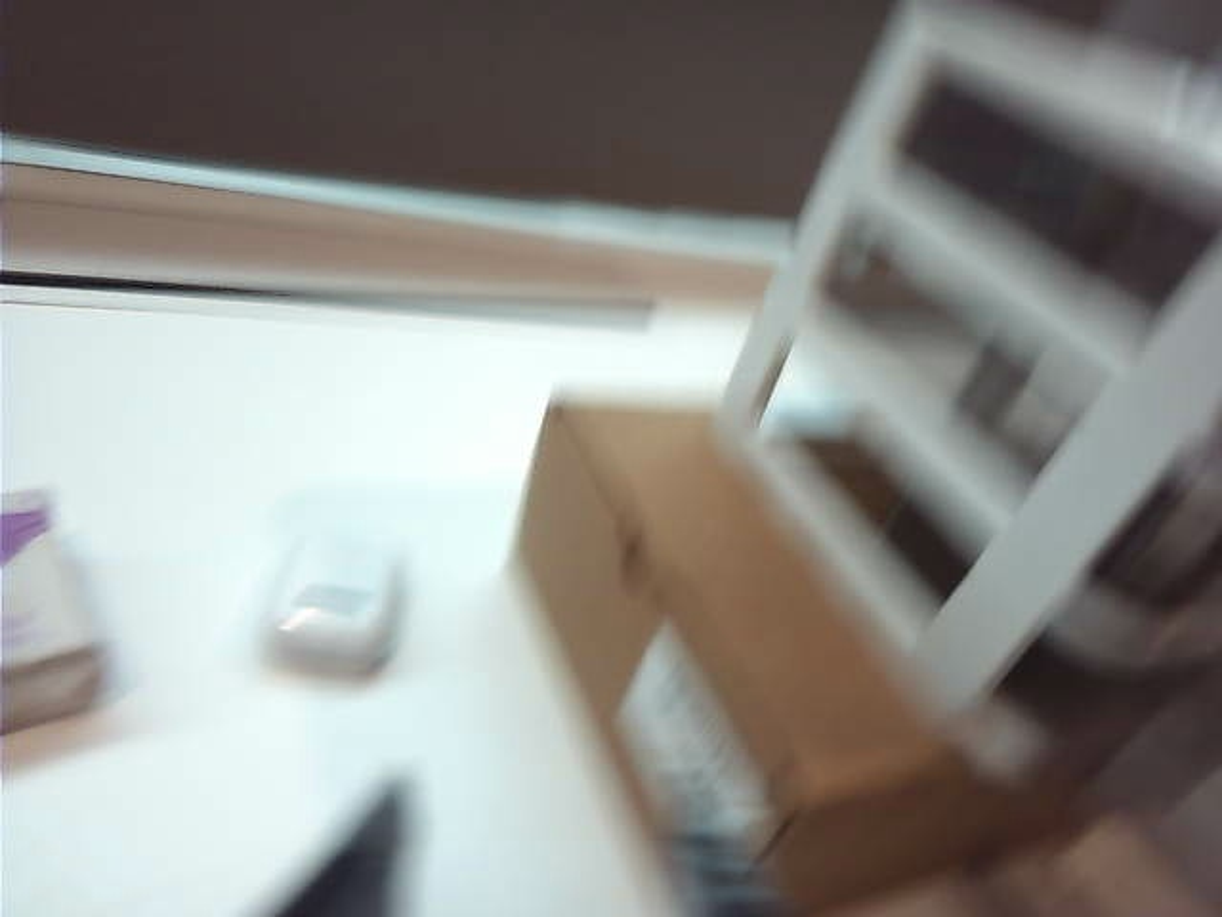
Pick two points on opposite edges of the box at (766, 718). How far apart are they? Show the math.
Actual size: about 18.8 cm
Opposite edges: (535, 465), (912, 878)
Size in pixels = sqrt((912 - 535)^2 + (878 - 465)^2) = 559 px
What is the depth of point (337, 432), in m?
0.40
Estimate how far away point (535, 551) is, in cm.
34.0
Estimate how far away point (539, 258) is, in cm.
60.9
